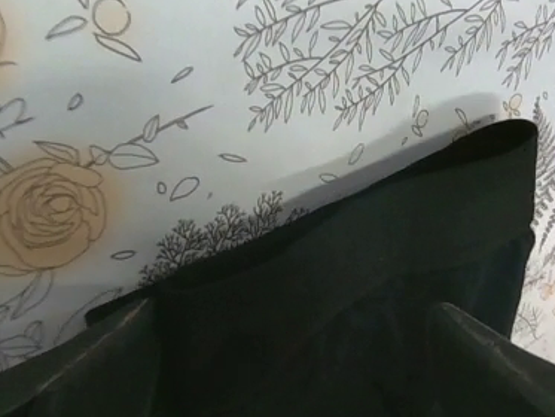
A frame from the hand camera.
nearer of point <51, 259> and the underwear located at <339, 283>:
Point <51, 259>.
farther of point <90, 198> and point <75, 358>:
Point <90, 198>.
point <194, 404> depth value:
6.5 in.
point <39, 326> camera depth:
5.4 in.
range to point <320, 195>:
7.0 in.
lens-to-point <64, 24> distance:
4.6 in.
